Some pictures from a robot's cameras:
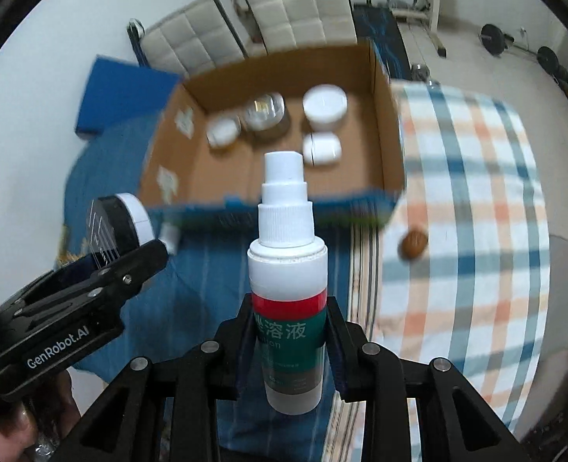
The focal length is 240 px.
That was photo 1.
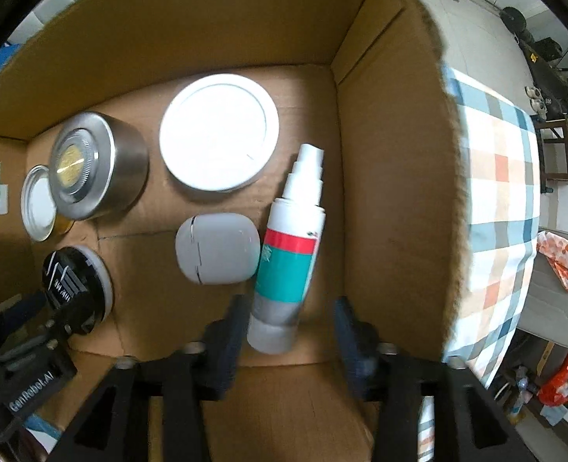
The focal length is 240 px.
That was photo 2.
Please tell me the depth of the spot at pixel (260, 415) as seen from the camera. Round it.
Approx. 13cm.

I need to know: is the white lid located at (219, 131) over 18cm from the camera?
No.

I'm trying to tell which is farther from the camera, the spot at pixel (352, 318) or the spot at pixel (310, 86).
The spot at pixel (310, 86).

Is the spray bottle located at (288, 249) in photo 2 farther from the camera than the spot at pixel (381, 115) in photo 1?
No.

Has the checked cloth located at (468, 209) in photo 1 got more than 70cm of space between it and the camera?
No.

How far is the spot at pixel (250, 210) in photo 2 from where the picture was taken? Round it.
Approx. 16cm.

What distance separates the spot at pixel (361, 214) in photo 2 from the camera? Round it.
Approx. 14cm.

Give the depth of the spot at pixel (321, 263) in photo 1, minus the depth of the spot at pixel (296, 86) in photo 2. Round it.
-6cm.

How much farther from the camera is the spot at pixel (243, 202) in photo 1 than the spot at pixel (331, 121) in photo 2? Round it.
10cm.

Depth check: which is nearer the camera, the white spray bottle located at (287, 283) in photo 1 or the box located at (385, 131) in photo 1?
The white spray bottle.

